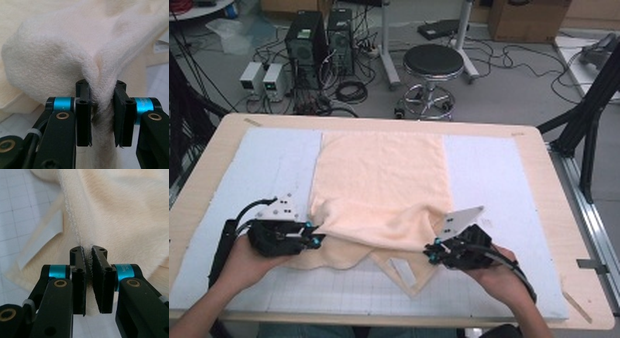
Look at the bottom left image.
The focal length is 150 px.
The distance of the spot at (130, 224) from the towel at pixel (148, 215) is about 2.8 cm.
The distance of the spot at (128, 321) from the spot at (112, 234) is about 12.4 cm.
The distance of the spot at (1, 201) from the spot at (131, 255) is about 16.9 cm.
